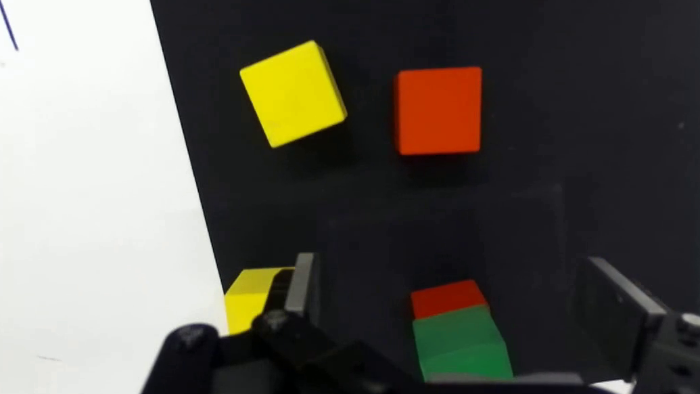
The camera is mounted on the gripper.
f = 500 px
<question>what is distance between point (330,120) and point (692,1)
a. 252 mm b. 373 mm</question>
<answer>a. 252 mm</answer>
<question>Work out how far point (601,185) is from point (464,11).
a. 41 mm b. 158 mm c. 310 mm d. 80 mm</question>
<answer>b. 158 mm</answer>
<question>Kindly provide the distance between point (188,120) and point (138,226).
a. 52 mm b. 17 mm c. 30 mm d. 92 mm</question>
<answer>d. 92 mm</answer>
